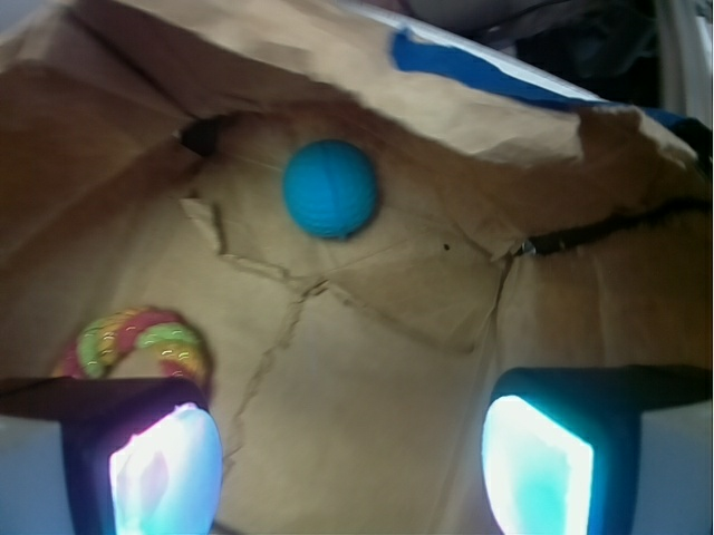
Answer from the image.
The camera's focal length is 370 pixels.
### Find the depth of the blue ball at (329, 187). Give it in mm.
141

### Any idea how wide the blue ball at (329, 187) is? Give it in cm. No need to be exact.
4

